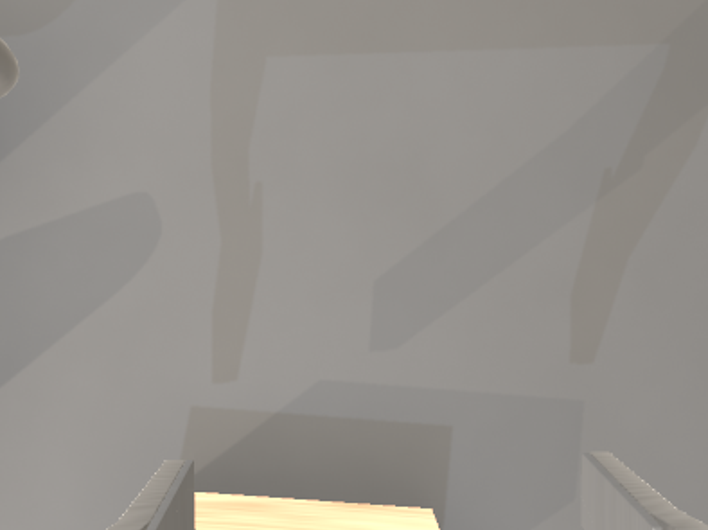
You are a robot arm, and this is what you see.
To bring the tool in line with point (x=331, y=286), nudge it left.
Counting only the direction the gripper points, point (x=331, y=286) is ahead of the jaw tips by 3.2 cm.
